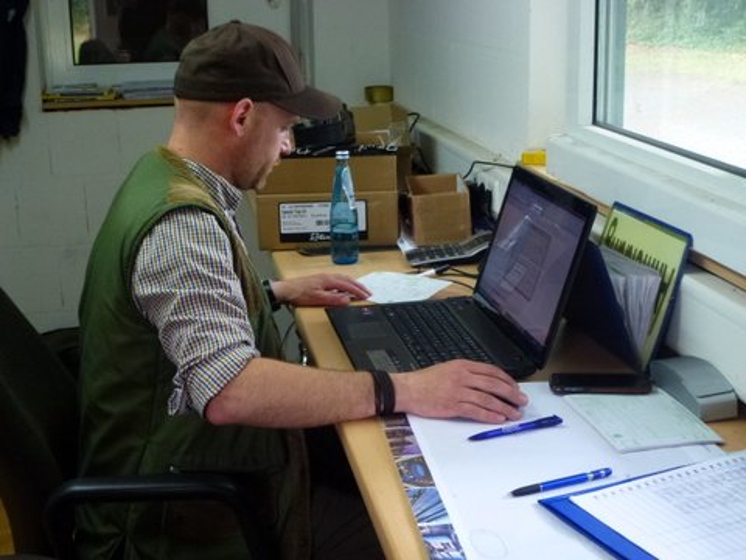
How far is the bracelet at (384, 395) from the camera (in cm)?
152.6
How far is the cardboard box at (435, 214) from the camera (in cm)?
255.0
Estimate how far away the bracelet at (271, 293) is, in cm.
202.2
